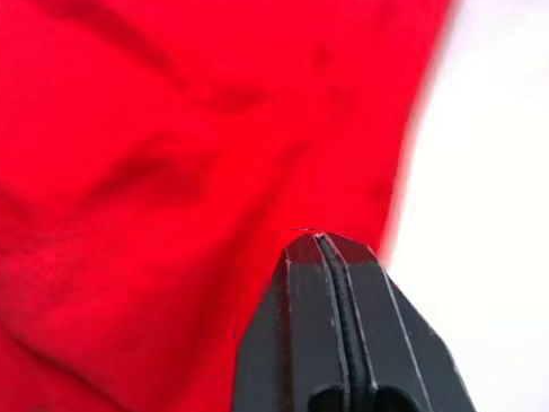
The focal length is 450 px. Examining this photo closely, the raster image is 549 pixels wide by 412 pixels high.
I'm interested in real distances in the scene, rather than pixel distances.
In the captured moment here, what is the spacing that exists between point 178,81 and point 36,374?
0.114 metres

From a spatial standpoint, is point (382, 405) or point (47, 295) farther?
point (47, 295)

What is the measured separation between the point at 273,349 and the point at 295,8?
192 millimetres

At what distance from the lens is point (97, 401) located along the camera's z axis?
4.21 inches

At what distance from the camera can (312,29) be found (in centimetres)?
21.1

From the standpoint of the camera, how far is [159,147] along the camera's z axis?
0.513 feet

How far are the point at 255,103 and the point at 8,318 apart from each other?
0.378 feet

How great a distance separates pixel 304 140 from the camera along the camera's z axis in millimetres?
178

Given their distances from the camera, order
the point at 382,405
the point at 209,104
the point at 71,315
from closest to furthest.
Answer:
the point at 382,405
the point at 71,315
the point at 209,104

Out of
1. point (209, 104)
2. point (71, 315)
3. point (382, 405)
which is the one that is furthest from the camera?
point (209, 104)

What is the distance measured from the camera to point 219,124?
17.0cm

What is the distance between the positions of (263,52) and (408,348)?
0.529 feet

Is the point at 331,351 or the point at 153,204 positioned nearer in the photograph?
the point at 331,351

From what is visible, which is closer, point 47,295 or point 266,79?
point 47,295

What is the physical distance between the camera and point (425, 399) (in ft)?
0.181

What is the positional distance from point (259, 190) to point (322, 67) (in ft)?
0.249

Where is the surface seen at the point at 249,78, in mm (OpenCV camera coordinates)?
(-10, -53, 185)

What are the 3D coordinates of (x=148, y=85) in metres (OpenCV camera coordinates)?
(-0.049, -0.046, 0.171)

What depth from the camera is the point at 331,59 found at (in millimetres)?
205

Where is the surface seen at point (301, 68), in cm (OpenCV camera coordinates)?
(1.2, -6.1, 19.8)

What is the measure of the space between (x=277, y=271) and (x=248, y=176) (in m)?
0.090

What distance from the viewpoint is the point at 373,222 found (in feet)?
0.538

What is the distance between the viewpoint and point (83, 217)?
13.6cm
